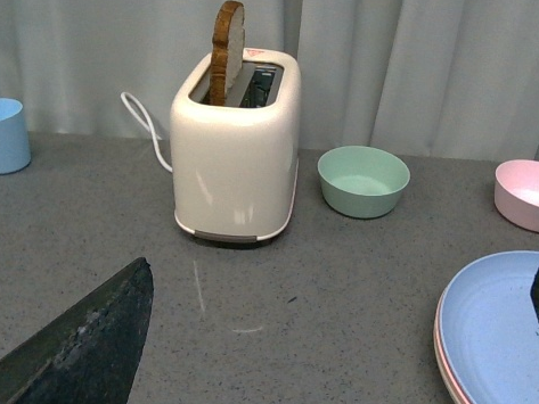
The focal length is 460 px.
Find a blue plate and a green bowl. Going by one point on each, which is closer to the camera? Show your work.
Blue plate: pixel (498, 361), depth ≈ 39.8 cm
Green bowl: pixel (364, 180), depth ≈ 64.1 cm
Depths: 39.8 < 64.1
Closer to the camera: blue plate
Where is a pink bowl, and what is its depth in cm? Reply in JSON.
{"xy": [523, 184], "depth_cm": 63.7}
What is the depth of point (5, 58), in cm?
69.0
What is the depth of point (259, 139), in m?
0.440
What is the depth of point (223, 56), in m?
0.448
